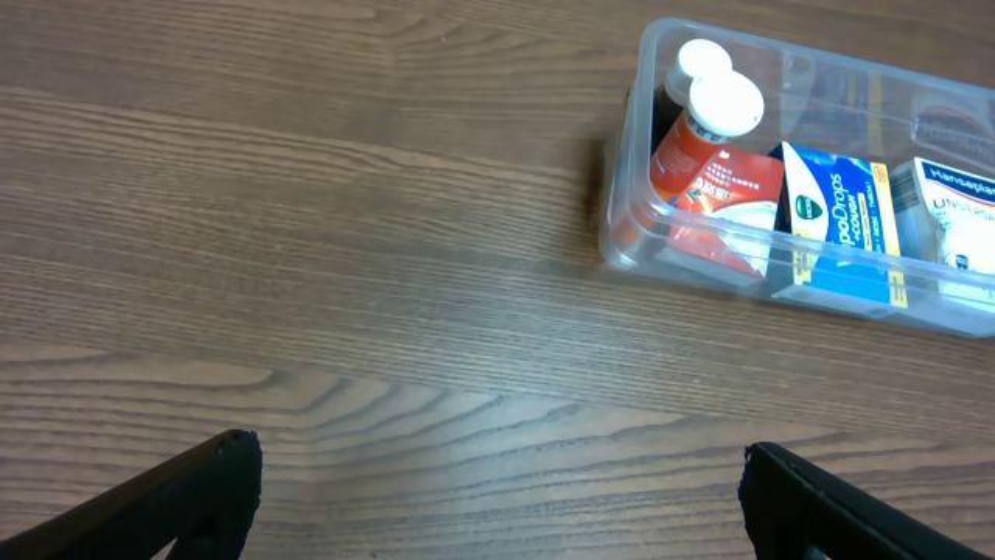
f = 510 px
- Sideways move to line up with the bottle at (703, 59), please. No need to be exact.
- 106 mm to the right
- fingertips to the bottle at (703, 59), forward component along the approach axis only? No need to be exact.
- ~215 mm
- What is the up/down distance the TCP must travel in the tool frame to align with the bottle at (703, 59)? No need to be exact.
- 61 mm up
